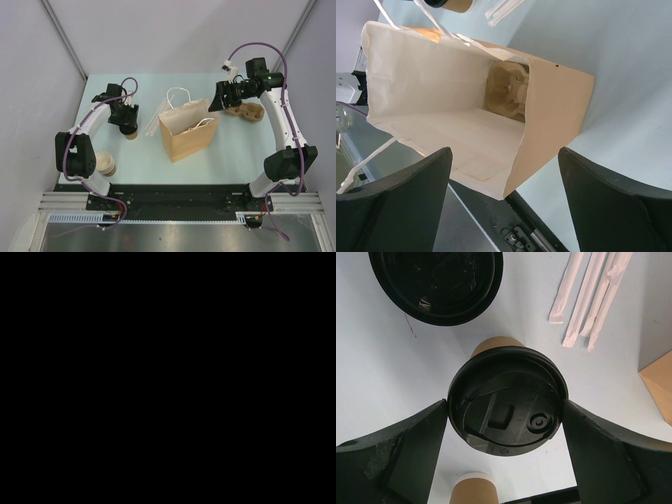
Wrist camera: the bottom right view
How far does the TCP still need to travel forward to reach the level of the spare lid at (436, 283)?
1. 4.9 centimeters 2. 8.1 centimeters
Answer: 2.
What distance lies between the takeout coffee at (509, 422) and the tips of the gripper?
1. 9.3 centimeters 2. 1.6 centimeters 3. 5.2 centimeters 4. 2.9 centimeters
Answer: 2.
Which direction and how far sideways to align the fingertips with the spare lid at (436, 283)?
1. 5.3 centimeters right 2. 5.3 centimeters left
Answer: 2.
